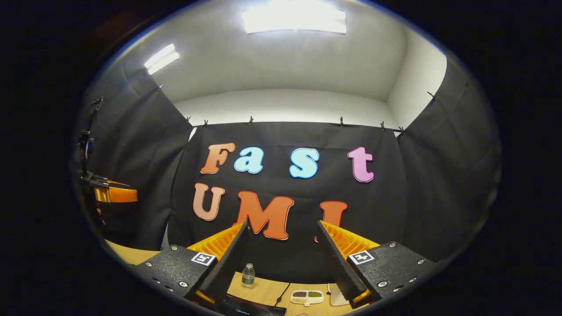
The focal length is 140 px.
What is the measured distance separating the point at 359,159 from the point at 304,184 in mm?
393

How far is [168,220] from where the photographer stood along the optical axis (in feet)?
2.522

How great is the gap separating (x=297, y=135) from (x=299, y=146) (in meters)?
0.103

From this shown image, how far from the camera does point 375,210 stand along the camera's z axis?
25.54 inches

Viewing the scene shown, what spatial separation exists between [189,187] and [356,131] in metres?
1.294

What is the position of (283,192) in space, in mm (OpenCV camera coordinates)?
(31, 128, 769)

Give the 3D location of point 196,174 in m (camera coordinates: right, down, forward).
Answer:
(-0.594, 0.025, 0.933)

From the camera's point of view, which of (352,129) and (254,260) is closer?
(254,260)

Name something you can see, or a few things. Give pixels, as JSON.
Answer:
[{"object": "cooktop", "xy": [250, 307]}, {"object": "bottle", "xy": [248, 275]}, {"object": "thin cable", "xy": [279, 298]}]

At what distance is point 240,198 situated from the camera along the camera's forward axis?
79.4cm

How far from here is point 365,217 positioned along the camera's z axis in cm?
64.8

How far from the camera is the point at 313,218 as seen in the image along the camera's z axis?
69.2cm

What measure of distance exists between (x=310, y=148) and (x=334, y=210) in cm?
43.8

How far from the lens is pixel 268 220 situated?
719mm

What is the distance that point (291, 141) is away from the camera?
0.899 meters

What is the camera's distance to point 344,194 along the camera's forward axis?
721 millimetres
